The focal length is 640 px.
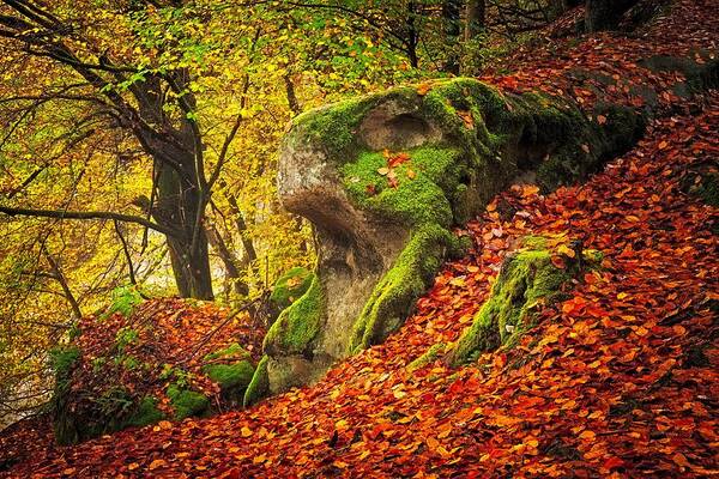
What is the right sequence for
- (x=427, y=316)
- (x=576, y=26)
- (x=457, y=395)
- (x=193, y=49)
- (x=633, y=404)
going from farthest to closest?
(x=576, y=26) > (x=193, y=49) > (x=427, y=316) > (x=457, y=395) > (x=633, y=404)

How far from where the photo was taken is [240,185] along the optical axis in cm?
1952

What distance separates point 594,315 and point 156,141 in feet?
40.8

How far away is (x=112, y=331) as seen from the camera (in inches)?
476

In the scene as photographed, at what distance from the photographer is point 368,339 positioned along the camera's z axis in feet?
26.0

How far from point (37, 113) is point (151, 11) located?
4994mm

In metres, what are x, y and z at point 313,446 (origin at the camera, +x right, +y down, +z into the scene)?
(-0.43, 1.94, 5.95)

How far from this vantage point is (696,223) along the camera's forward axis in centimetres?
701

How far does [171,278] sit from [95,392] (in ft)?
66.1

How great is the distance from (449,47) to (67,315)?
551 inches

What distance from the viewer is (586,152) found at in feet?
31.3

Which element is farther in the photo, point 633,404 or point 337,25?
point 337,25

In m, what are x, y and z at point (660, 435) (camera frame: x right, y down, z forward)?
(1.84, 1.19, 3.87)

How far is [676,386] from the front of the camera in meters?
4.33

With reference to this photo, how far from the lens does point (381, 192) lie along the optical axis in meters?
8.30

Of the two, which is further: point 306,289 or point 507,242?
point 306,289

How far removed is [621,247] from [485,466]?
12.2 ft

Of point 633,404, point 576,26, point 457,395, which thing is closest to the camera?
point 633,404

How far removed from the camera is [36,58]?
49.7 feet

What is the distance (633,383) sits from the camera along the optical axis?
4480mm

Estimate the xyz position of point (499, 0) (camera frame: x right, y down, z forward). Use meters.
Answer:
(4.42, -7.58, 20.12)

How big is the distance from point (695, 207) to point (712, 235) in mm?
732

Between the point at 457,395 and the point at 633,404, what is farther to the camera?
the point at 457,395
